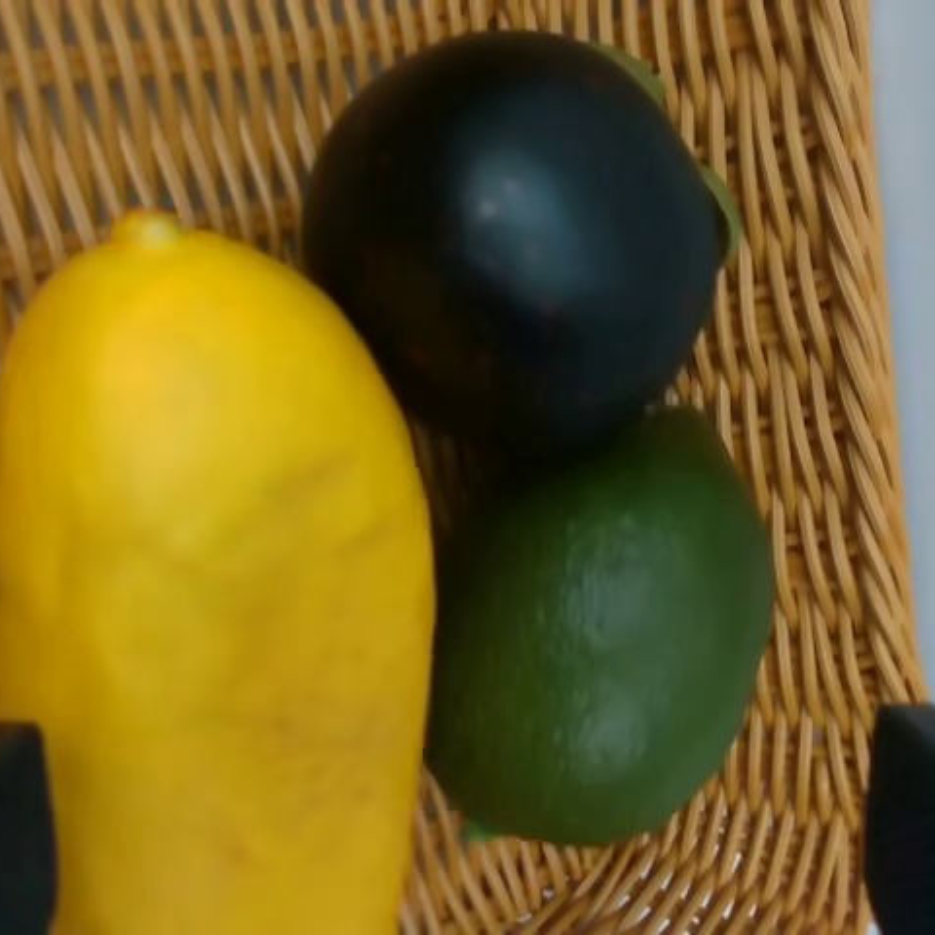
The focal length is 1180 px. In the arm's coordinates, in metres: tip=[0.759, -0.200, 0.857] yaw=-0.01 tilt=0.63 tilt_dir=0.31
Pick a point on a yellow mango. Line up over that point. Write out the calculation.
Yellow mango: at (199, 585)
Going straight down, the gripper lands at: (310, 682)
Gap right in the image ~ -0.014 m
Gap up in the image ~ 0.014 m
Image right, in the arm's axes = (cos(yaw), sin(yaw)) = (cos(-0.01), sin(-0.01)) = (1.000, -0.010)
Image up, in the arm's axes = (-sin(yaw), cos(yaw)) = (0.010, 1.000)
Move = gap right * image right + gap up * image up = -0.014 * (1.000, -0.010) + 0.014 * (0.010, 1.000) = (-0.014, 0.014) m
Goal = tip + move = (0.759, -0.200) + (-0.014, 0.014) = (0.745, -0.186) m
Length of the move = sqrt((-0.014)**2 + 0.014**2) = 0.01980 m
Lined up before moving (within 0.02 m)? 0.01980 < 0.02, so yes
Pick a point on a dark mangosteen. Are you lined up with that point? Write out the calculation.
Dark mangosteen: at (511, 215)
Going straight down, the gripper lands at: (310, 682)
Gap right in the image ~ 0.028 m
Gap up in the image ~ 0.054 m
Image right, in the arm's axes = (cos(yaw), sin(yaw)) = (cos(-0.01), sin(-0.01)) = (1.000, -0.010)
Image up, in the arm's axes = (-sin(yaw), cos(yaw)) = (0.010, 1.000)
Move = gap right * image right + gap up * image up = 0.028 * (1.000, -0.010) + 0.054 * (0.010, 1.000) = (0.029, 0.054) m
Goal = tip + move = (0.759, -0.200) + (0.029, 0.054) = (0.788, -0.146) m
Length of the move = sqrt(0.029**2 + 0.054**2) = 0.061 m
Lined up (within 0.02 m)? 0.061 >= 0.02, so no
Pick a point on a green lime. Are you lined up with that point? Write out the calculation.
Green lime: at (602, 624)
Going straight down, the gripper lands at: (310, 682)
Gap right in the image ~ 0.052 m
Gap up in the image ~ -0.004 m
Image right, in the arm's axes = (cos(yaw), sin(yaw)) = (cos(-0.01), sin(-0.01)) = (1.000, -0.010)
Image up, in the arm's axes = (-sin(yaw), cos(yaw)) = (0.010, 1.000)
Move = gap right * image right + gap up * image up = 0.052 * (1.000, -0.010) + (-0.004) * (0.010, 1.000) = (0.052, -0.005) m
Goal = tip + move = (0.759, -0.200) + (0.052, -0.005) = (0.811, -0.205) m
Length of the move = sqrt(0.052**2 + (-0.005)**2) = 0.052 m
Lined up (within 0.02 m)? 0.052 >= 0.02, so no
